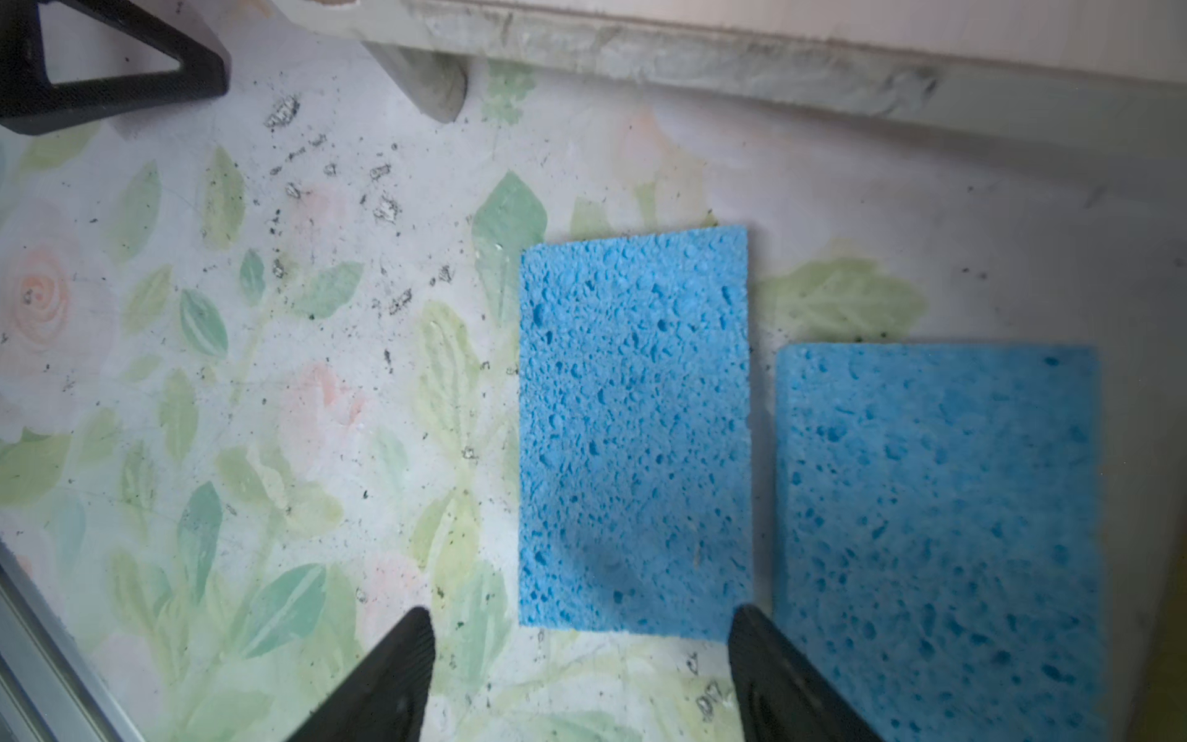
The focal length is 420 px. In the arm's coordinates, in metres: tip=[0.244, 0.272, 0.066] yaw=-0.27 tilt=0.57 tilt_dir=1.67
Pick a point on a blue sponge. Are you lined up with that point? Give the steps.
Blue sponge: pixel (632, 310)
Going straight down, the gripper lands at: (607, 567)
Error right in the picture ≈ 0.010 m
Error up in the picture ≈ 0.077 m
Picture right, in the arm's axes = (cos(yaw), sin(yaw)) = (cos(-0.27), sin(-0.27)) = (0.964, -0.267)
Picture up, in the arm's axes = (-sin(yaw), cos(yaw)) = (0.267, 0.964)
Move = error right × picture right + error up × picture up = 0.010 × (0.964, -0.267) + 0.077 × (0.267, 0.964) = (0.030, 0.072) m
Target = tip + move = (0.244, 0.272) + (0.030, 0.072) = (0.274, 0.344) m
Distance to move = √(0.030² + 0.072²) = 0.078 m
Lined up (within 0.02 m)? 0.078 ≥ 0.02, so no
